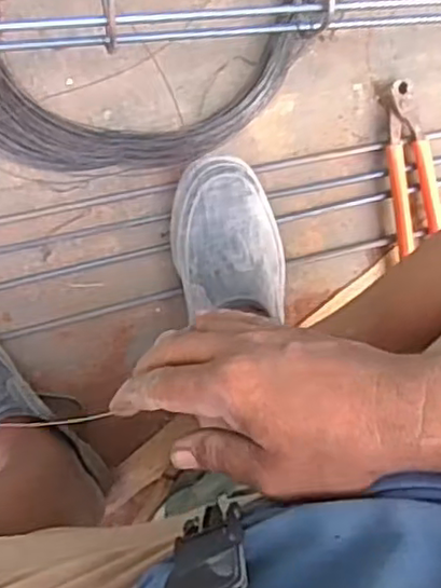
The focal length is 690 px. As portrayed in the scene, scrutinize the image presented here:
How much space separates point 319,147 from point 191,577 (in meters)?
0.544

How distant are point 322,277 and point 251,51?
0.255 metres

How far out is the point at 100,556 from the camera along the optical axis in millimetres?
379

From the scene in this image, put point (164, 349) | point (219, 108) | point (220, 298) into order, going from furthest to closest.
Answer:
point (219, 108) > point (220, 298) > point (164, 349)

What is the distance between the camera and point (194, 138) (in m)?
0.720

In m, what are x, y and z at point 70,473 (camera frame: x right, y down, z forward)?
(-0.146, 0.172, 0.666)

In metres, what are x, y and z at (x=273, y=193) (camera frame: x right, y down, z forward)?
(0.055, -0.109, 0.746)

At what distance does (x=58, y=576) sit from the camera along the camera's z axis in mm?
355

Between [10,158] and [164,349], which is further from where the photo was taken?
[10,158]

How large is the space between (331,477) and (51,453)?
1.258 ft

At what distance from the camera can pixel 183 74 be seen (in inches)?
28.89

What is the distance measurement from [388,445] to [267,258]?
15.10 inches

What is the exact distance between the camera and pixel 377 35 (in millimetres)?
754

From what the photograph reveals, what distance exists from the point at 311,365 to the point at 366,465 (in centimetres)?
5.3

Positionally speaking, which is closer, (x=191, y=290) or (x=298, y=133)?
(x=191, y=290)

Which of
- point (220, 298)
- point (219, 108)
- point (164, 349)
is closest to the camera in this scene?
point (164, 349)

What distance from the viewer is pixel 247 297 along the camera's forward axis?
2.165 ft

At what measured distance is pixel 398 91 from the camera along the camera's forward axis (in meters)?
0.735

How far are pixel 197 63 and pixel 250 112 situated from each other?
0.086m

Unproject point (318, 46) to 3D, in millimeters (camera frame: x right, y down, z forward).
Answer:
(106, -271, 753)

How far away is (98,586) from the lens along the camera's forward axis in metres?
0.357

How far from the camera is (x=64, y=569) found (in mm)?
362
